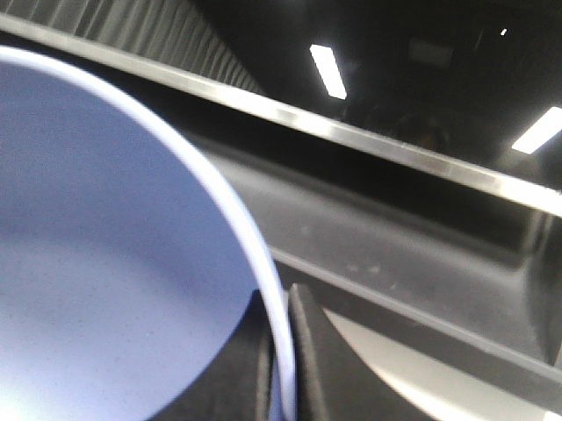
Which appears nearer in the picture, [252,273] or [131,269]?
[252,273]

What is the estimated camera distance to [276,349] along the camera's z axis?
85 mm

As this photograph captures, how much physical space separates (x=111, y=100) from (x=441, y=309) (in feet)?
1.013

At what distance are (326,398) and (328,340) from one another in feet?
0.064

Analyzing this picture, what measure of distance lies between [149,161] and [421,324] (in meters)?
0.266

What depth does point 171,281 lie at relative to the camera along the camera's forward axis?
0.149 metres

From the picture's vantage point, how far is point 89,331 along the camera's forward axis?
0.153m

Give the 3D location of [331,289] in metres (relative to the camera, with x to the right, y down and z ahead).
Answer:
(0.038, 0.071, 0.343)

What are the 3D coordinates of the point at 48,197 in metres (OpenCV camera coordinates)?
(-0.079, -0.001, 0.145)

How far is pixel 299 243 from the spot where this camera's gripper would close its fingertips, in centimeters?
25.9

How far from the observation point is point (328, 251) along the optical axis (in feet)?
1.221

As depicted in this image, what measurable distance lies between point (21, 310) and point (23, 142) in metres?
0.061

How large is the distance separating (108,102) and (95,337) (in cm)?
8.9

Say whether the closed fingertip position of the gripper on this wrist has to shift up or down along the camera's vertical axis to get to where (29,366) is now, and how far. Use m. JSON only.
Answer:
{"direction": "down", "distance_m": 0.026}

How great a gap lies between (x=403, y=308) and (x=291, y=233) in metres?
0.112

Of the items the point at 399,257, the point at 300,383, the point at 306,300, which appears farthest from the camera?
the point at 399,257

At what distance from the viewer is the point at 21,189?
0.469 feet

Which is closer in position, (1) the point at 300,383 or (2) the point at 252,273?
(1) the point at 300,383

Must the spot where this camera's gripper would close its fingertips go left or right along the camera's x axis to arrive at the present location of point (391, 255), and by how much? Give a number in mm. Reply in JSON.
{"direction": "right", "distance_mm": 93}

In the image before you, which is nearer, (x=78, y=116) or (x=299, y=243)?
(x=78, y=116)

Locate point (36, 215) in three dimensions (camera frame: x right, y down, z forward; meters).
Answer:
(-0.084, 0.005, 0.147)

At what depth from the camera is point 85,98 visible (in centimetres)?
11.7

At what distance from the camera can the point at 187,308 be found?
0.483ft

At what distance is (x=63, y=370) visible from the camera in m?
0.152

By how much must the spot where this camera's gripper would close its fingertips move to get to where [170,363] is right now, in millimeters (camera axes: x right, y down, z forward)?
(-39, 23, 30)

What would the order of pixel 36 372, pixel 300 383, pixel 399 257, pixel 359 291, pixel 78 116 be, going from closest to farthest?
1. pixel 300 383
2. pixel 78 116
3. pixel 36 372
4. pixel 359 291
5. pixel 399 257

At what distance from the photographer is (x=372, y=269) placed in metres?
0.362
